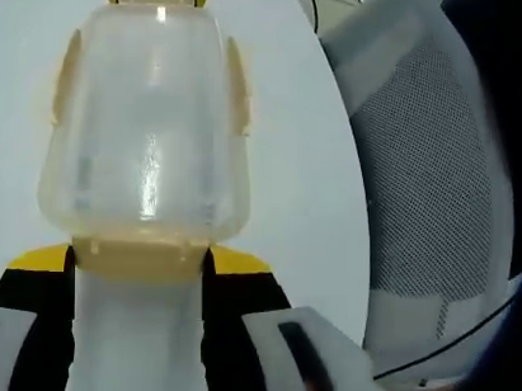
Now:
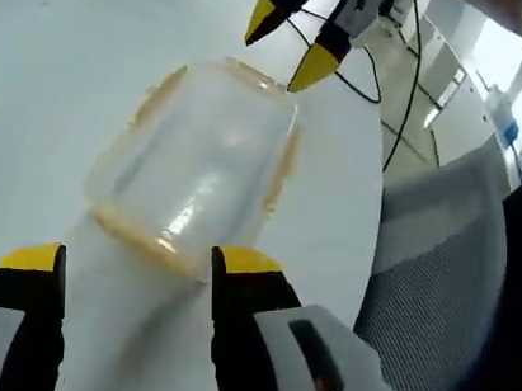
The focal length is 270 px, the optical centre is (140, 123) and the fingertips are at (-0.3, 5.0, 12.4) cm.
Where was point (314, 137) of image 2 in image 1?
[245, 33]
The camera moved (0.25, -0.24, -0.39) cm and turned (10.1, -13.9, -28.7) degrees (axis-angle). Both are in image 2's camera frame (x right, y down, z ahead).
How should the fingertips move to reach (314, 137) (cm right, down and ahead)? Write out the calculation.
Same point in image 1: (245, 33)
Lens distortion: too large to triangulate
Estimated depth ≈ 27.7 cm
Right of the camera ≈ 21.1 cm
Down from the camera ≈ 1.7 cm
From the fingertips = (right, down, depth) - fingertips = (21.1, 1.7, 27.7) - (-0.3, 5.0, 12.4) = (21.4, -3.3, 15.3) cm
If I closed now, would that point be between the fingertips? no
